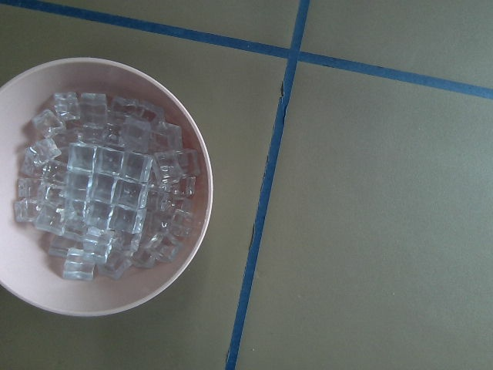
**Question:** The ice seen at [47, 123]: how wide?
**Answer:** 2 centimeters.

